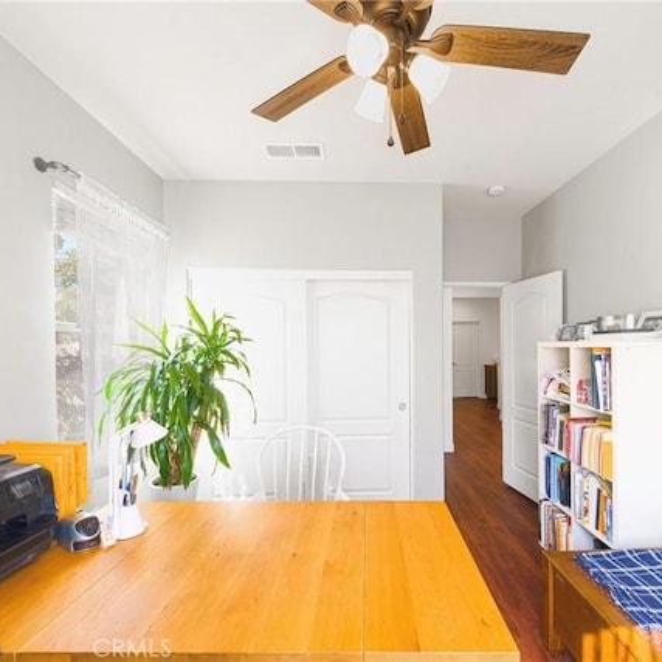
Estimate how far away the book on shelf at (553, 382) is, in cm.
250.0
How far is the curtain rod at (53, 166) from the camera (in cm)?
164.6
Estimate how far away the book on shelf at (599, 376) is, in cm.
197.6
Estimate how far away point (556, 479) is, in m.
2.42
